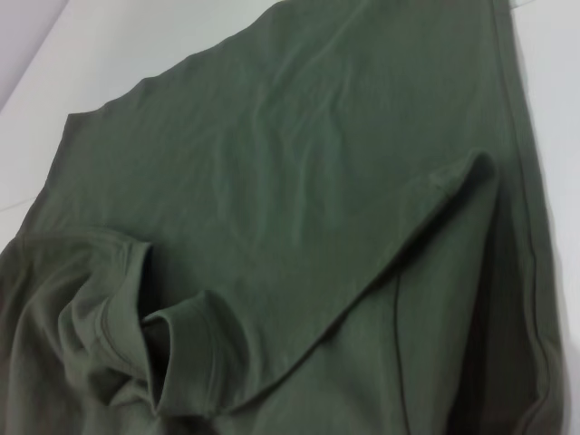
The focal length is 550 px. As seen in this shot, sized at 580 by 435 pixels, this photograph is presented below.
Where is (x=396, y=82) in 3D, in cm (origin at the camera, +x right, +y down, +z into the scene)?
(6.7, -9.2, 36.6)

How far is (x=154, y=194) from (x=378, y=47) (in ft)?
0.718

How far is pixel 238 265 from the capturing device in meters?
0.352

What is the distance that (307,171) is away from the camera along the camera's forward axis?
36.4 cm

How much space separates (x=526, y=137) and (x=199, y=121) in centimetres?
29.8

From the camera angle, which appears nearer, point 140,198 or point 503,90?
point 503,90

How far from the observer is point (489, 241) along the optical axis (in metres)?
0.266

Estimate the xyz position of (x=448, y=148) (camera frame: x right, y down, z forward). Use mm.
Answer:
(84, -40, 304)

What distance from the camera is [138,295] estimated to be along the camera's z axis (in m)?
0.399

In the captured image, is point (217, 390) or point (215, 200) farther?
point (215, 200)

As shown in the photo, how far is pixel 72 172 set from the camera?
1.986 feet

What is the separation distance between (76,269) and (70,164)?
0.632 ft

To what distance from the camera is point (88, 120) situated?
66.6 cm

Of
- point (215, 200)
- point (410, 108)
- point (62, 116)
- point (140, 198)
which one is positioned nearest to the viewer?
point (410, 108)

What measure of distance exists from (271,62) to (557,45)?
0.245 m

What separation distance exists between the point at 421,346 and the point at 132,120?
44.5cm

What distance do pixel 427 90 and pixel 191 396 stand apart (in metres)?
0.231

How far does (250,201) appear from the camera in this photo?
0.382 metres

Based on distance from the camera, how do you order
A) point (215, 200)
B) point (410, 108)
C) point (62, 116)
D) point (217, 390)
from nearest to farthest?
point (217, 390)
point (410, 108)
point (215, 200)
point (62, 116)

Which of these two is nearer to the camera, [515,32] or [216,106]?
[515,32]

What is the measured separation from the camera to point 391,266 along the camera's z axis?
278mm

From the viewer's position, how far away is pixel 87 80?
2.534 feet

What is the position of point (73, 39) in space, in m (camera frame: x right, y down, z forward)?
(-0.378, -0.309, 0.947)
